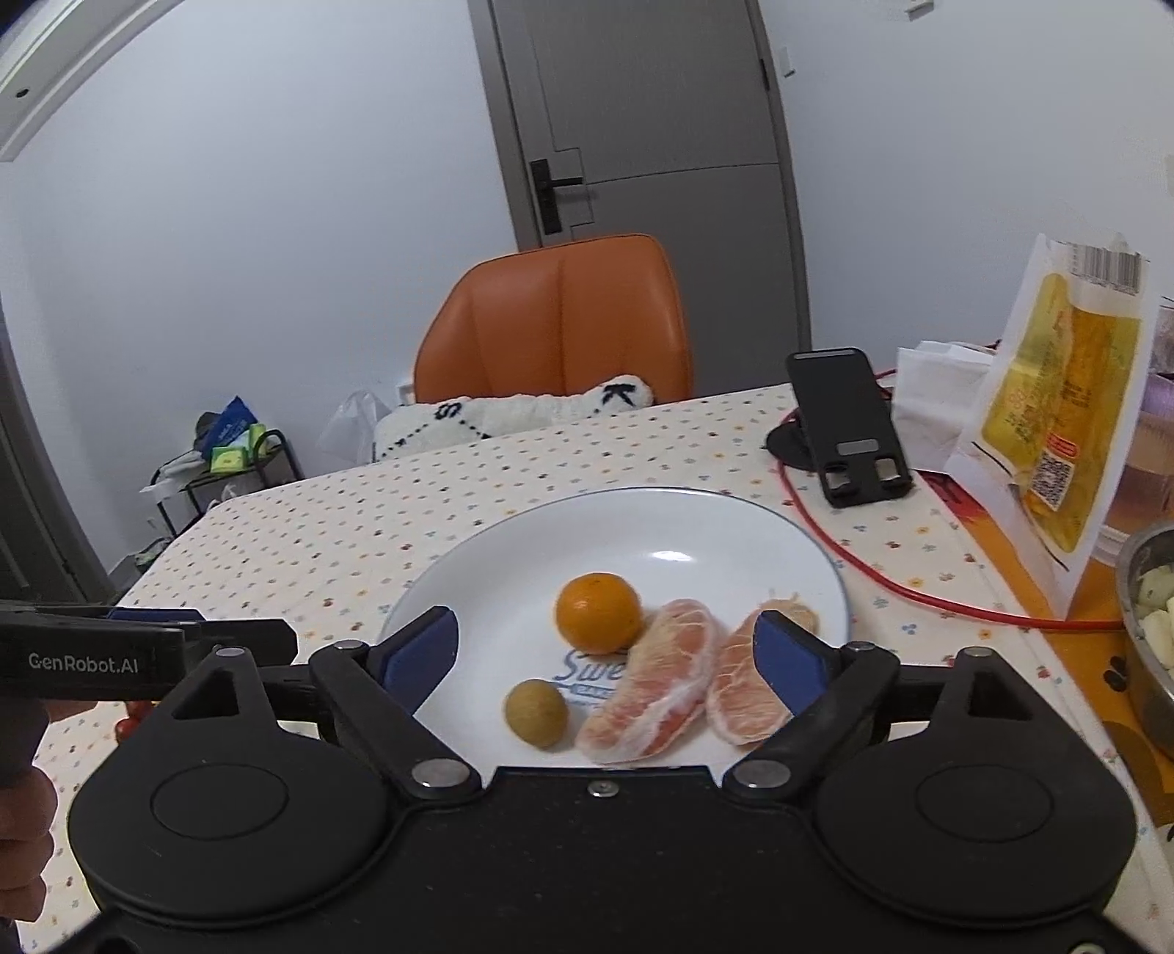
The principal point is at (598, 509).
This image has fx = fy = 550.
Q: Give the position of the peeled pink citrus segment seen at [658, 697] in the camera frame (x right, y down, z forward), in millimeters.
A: [21, 81, 198]
